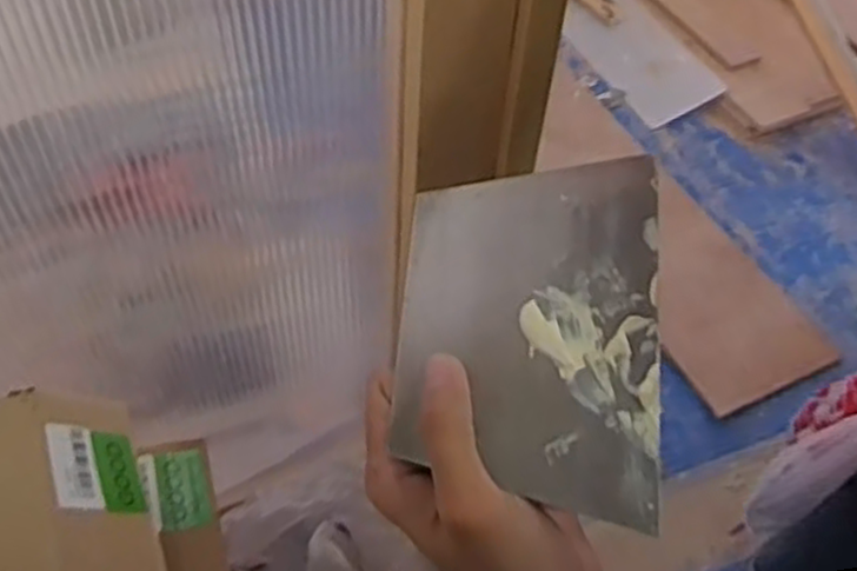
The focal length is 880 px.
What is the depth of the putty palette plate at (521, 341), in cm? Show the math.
Opposite edges: (638, 156), (641, 533)
Actual size ≈ 15.0 cm
Size in pixels = √((641 - 638)² + (533 - 156)²) = 377 px
Distance = focal length · actual size / size in pixels = 880 · 15.0 / 377 = 35.0 cm
